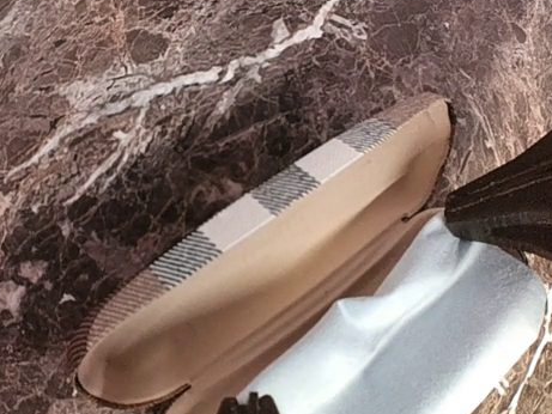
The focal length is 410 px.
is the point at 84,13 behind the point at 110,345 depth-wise yes
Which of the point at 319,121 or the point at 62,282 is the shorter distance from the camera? the point at 62,282
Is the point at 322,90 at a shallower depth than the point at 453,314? no
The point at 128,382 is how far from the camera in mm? around 115 millimeters
